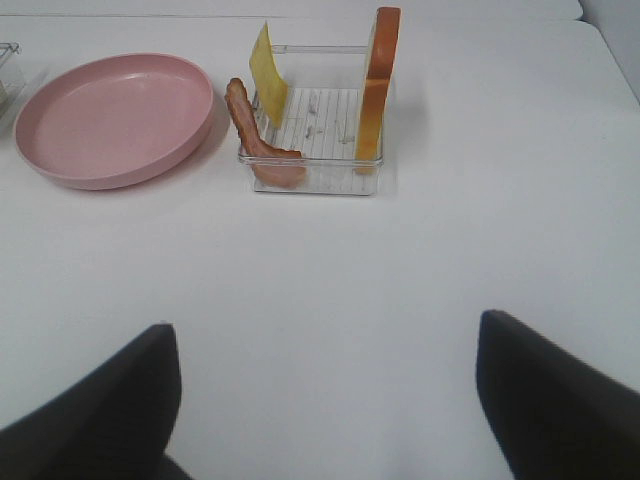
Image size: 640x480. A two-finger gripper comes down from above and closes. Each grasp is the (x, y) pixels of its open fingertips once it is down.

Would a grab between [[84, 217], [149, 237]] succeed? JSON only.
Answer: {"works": false, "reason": "misses"}

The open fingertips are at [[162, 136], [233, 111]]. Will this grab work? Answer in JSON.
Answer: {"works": false, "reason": "off_balance"}

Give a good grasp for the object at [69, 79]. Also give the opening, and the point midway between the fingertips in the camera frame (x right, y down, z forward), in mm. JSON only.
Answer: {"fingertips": [[161, 125], [236, 122]], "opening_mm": 81, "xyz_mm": [-131, -105, 543]}

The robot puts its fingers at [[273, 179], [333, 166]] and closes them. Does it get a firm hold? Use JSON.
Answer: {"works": false, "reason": "finger_hits_object"}

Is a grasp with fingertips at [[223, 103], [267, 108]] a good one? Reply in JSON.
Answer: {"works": true}

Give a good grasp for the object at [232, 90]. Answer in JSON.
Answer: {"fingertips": [[292, 193], [315, 153]]}

